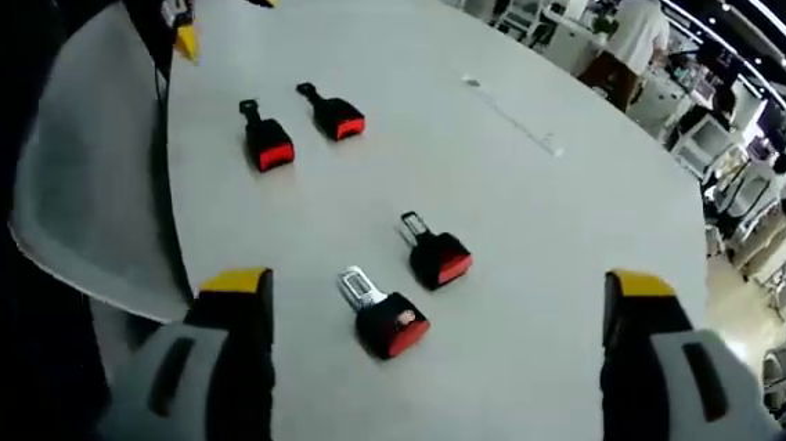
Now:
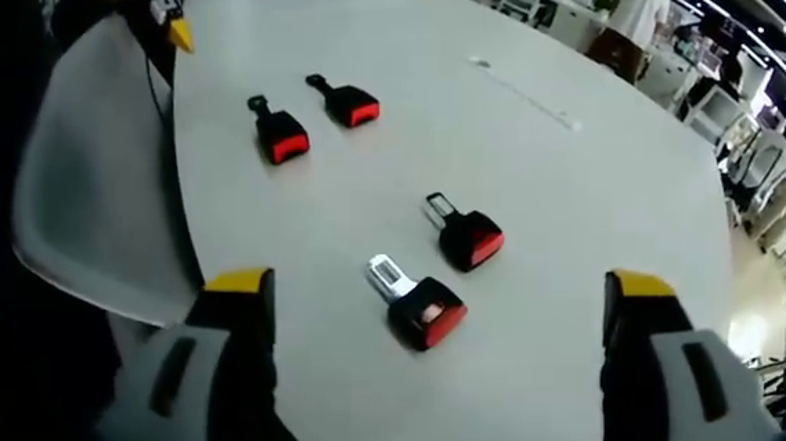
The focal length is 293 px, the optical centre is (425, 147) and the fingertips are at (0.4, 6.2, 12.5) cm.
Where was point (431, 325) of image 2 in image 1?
[395, 336]
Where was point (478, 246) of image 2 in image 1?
[445, 267]
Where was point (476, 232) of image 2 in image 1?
[445, 254]
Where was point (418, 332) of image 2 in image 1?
[384, 342]
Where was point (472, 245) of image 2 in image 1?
[439, 265]
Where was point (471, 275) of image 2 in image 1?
[437, 293]
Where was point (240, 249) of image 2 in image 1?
[225, 250]
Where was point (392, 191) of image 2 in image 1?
[371, 206]
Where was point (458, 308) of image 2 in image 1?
[421, 323]
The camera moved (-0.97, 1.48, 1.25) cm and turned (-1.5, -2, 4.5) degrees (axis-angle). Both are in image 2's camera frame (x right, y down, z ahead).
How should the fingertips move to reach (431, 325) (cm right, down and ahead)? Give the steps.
Same point in image 1: (395, 336)
Lens distortion: too large to triangulate
Depth ≈ 18.0 cm
Right of the camera ≈ 0.4 cm
Down from the camera ≈ 12.6 cm
From the fingertips = (right, down, depth) − fingertips = (0.4, 12.6, 18.0) − (0.4, 6.2, 12.5) = (0.0, 6.4, 5.5) cm
Is that point where the fingertips would close? no
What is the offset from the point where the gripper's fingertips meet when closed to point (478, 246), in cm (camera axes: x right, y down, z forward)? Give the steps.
Same point in image 1: (445, 267)
Lens distortion: small
Without the rotation = (445, 267) rotated by (1.5, 2, -4.5) degrees = (464, 256)
Parallax in x = 464 − 478 = -14 px
Pixels from centre = 464 − 425 = 39 px
Depth = (focal length × move right − pixels from centre × move ahead) ÷ parallax = (293 × (-0.97) − 39 × 1.25) ÷ (-14) = (-284.21 − 48.75) ÷ (-14) = -332.96 ÷ (-14) = 23.8 cm
Right of the camera ≈ 4.5 cm
Down from the camera ≈ 8.5 cm
From the fingertips = (right, down, depth) − fingertips = (4.5, 8.5, 23.8) − (0.4, 6.2, 12.5) = (4.1, 2.3, 11.3) cm
Is that point where the fingertips would close? no
